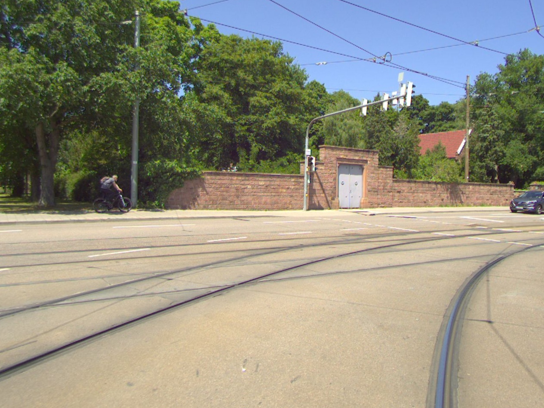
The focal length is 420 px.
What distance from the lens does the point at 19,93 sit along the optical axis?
54.7 feet

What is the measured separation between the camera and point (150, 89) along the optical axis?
19929 mm

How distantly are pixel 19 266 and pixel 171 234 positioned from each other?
17.0ft

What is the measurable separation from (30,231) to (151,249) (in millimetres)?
5095

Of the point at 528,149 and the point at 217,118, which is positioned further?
the point at 528,149

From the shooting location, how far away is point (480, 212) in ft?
91.8

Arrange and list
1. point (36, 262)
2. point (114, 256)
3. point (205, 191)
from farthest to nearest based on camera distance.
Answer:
point (205, 191) > point (114, 256) > point (36, 262)

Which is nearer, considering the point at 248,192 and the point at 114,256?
the point at 114,256

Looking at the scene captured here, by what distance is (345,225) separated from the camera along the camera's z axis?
16666mm

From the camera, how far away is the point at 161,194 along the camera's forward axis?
21294mm

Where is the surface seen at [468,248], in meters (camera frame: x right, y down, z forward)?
(5.11, 1.11, 11.23)

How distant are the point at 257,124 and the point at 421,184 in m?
13.7

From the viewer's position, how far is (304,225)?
1617 cm

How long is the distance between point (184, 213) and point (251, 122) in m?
11.6

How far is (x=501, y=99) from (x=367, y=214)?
4530 cm

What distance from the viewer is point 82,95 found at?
18.7 meters

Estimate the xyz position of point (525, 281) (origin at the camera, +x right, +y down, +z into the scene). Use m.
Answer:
(4.24, 1.25, 7.30)

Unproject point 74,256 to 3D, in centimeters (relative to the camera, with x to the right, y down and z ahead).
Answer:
(-418, 107, 887)

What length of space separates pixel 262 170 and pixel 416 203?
13378 mm

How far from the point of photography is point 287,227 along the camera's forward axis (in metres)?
15.4

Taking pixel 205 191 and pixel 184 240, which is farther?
pixel 205 191

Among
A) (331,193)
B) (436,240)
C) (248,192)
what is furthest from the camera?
(331,193)

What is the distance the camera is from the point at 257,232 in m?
13.8
